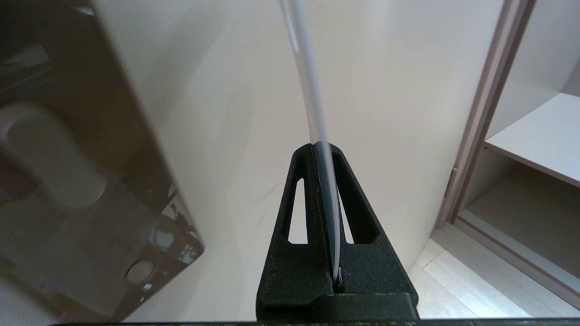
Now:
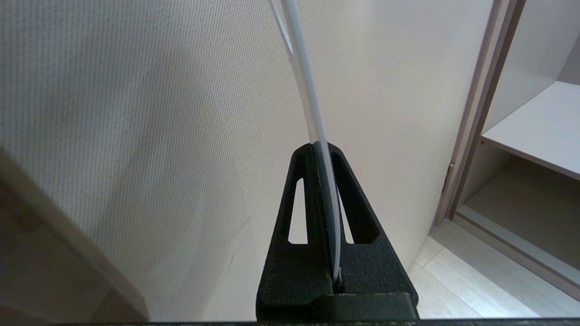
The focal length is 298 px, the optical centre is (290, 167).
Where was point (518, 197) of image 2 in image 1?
[519, 205]
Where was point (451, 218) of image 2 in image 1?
[452, 222]
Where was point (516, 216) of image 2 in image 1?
[517, 223]
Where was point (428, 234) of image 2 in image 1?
[429, 237]
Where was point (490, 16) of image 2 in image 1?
[496, 26]
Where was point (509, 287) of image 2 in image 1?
[507, 290]
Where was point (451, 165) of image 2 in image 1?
[454, 169]
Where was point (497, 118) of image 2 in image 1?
[501, 126]
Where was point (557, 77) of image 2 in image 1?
[561, 89]
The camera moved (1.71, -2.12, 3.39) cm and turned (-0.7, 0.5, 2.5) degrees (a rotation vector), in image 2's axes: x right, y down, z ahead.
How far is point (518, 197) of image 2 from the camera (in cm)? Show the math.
In image 1: (519, 205)
Lens distortion: small
Without the rotation = (519, 205) rotated by (0.7, -0.5, -2.5) degrees = (516, 191)
Shift in y = 191 - 197 = -6 px, too small to triangulate
Estimated depth ~ 113.5 cm
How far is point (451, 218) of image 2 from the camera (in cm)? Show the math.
In image 1: (452, 222)
Lens distortion: small
Without the rotation = (452, 222) rotated by (0.7, -0.5, -2.5) degrees = (450, 211)
Shift in y = 211 - 218 = -7 px, too small to triangulate
Estimated depth ~ 109.5 cm
